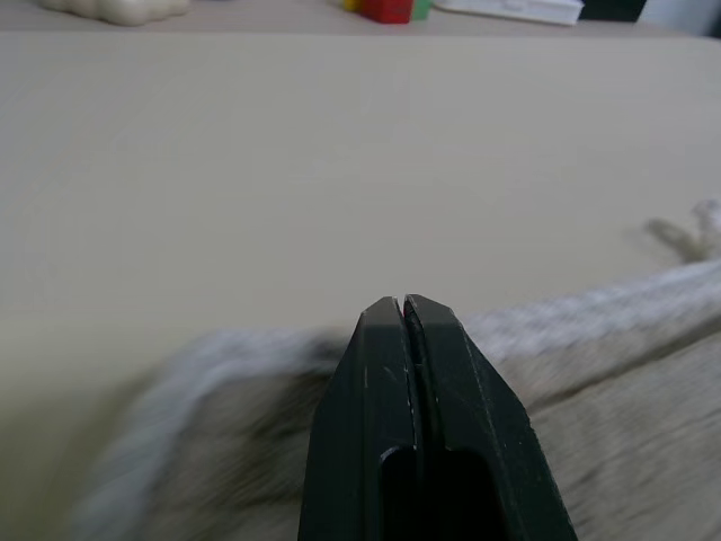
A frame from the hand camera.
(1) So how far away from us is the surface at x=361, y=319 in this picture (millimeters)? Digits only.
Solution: 84
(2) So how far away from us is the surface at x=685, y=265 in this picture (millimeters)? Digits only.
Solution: 165
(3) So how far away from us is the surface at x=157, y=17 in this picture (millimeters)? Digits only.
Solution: 350
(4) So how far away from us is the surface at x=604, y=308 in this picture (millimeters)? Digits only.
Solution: 118
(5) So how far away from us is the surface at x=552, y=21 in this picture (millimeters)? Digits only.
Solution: 587
